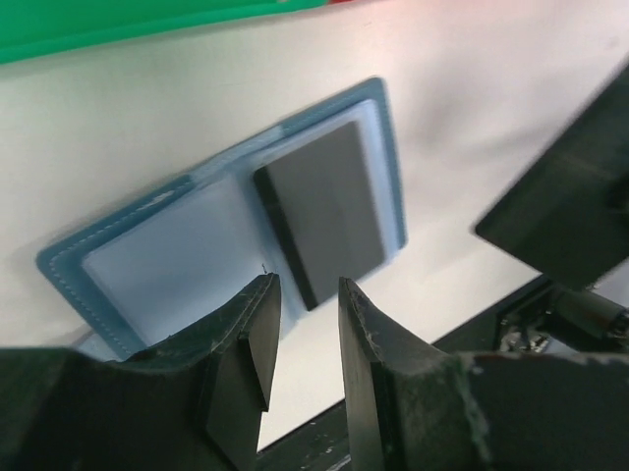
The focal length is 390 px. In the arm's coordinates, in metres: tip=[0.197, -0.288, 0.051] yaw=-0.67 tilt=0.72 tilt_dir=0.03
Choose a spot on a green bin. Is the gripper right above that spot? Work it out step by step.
Green bin: at (35, 26)
Going straight down, the gripper lands at: (271, 251)
Offset right in the image ≈ -0.065 m
Offset up in the image ≈ 0.086 m
Image right, in the arm's axes = (cos(yaw), sin(yaw)) = (cos(-0.67), sin(-0.67)) = (0.784, -0.621)
Image up, in the arm's axes = (-sin(yaw), cos(yaw)) = (0.621, 0.784)
Move = offset right × image right + offset up × image up = -0.065 × (0.784, -0.621) + 0.086 × (0.621, 0.784) = (0.002, 0.108) m
Target = tip + move = (0.197, -0.288) + (0.002, 0.108) = (0.199, -0.180) m
Distance to move = √(0.002² + 0.108²) = 0.108 m
Lined up (within 0.02 m)? 0.108 ≥ 0.02, so no
